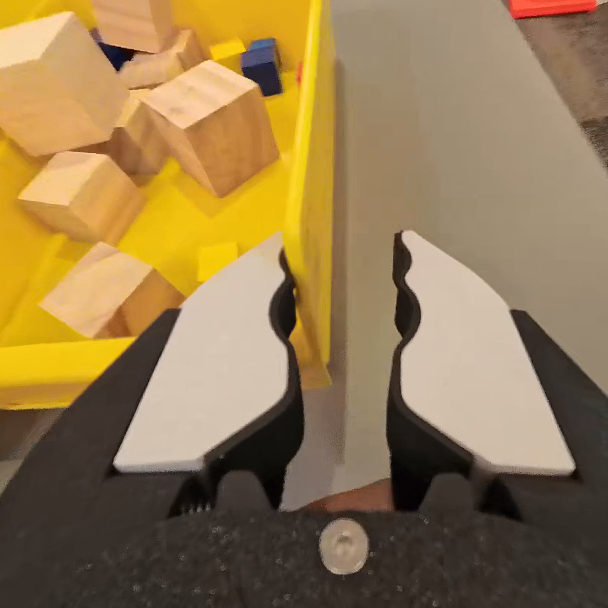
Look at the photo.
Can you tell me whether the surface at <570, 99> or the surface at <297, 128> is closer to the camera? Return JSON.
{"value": "surface at <297, 128>"}

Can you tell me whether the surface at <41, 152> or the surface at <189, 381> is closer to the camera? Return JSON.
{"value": "surface at <189, 381>"}

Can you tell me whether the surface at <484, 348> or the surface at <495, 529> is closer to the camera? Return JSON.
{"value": "surface at <495, 529>"}

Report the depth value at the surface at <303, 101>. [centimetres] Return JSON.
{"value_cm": 13.9}

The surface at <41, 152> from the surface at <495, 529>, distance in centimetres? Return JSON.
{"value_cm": 29.4}

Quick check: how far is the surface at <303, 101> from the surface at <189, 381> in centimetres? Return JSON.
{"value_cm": 10.7}

